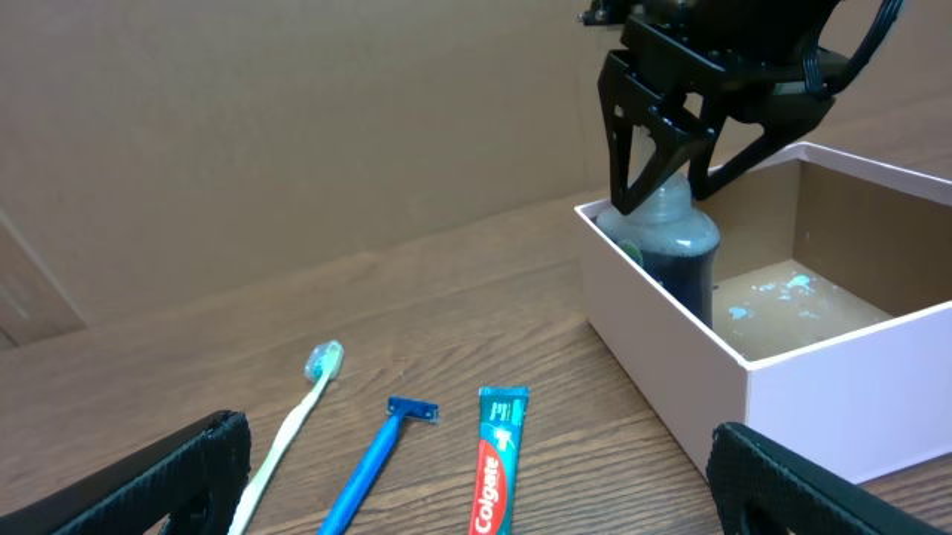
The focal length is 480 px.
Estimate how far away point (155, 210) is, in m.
0.546
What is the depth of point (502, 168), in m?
0.597
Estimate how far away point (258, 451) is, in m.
0.353
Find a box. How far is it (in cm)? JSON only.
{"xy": [818, 364], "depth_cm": 19.1}
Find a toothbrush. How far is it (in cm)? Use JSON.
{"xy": [322, 366], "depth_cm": 40.9}
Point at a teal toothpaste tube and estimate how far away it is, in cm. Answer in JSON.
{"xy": [503, 401], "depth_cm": 33.1}
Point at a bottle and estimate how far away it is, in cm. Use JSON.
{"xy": [665, 235], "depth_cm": 28.1}
